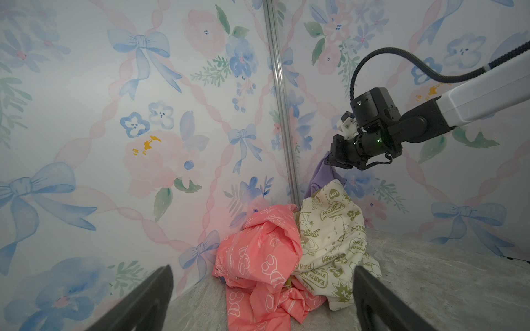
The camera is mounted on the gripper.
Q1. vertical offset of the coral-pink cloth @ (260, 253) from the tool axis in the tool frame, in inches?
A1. 11.1 inches down.

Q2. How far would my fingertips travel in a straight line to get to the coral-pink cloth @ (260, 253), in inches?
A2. 15.0 inches.

